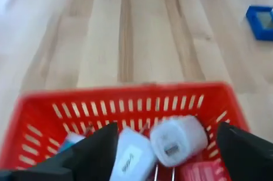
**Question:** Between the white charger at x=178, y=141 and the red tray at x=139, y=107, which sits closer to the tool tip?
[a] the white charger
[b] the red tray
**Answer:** a

